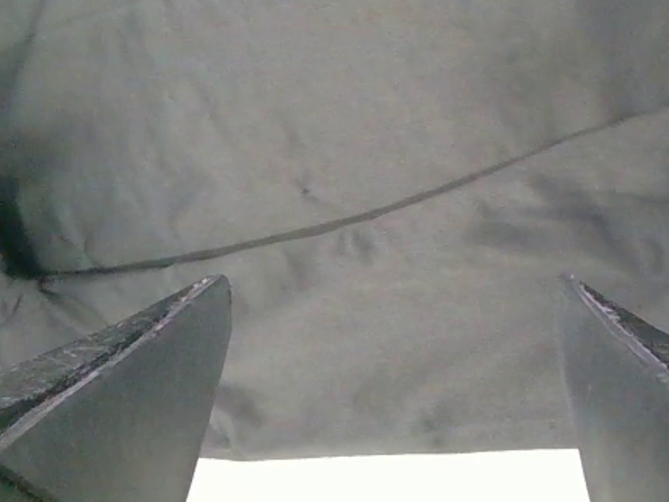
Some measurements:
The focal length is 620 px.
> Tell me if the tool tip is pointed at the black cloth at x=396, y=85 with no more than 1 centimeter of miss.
No.
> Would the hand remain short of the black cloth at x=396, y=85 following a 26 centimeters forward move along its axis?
No.
